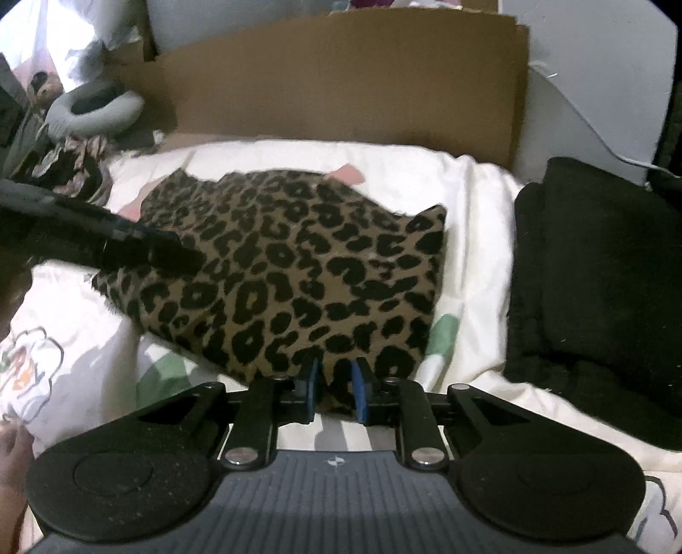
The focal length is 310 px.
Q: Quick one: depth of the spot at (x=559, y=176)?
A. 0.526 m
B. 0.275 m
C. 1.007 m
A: B
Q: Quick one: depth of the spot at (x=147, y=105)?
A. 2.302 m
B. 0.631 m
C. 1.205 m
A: B
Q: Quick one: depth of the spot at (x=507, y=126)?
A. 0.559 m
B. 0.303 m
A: B
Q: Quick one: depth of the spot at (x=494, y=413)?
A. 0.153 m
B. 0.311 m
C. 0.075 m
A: C
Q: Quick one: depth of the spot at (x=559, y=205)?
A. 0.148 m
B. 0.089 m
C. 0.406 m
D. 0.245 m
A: D
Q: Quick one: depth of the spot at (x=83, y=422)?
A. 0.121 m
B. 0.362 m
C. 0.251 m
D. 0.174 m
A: D
